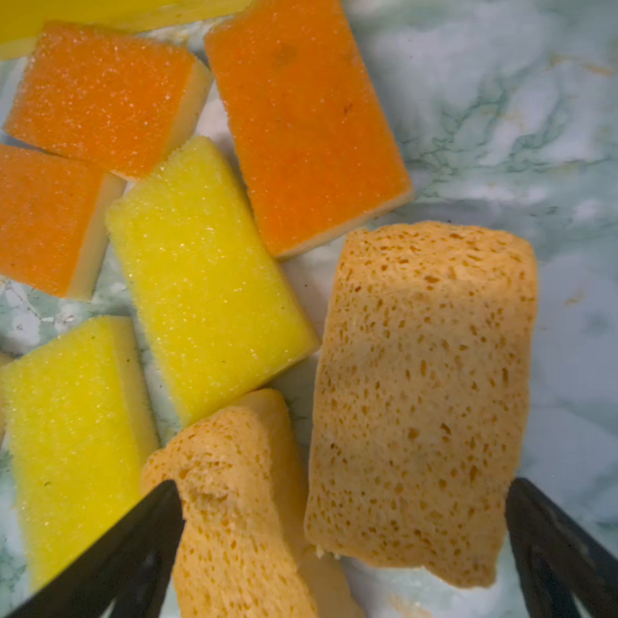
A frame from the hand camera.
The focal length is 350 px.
| the orange sponge at (x=110, y=97) approach-axis distance ahead of gripper (inches) | 6.1 |
| the tan sponge at (x=419, y=419) distance from fingertips (inches) | 1.5 |
| vertical error from the gripper axis to the orange sponge at (x=110, y=97), wrist view (inches; positive means down) | -3.8 |
| the orange sponge at (x=110, y=97) side-to-side offset from the fingertips (inches; positive means right) | -4.9 |
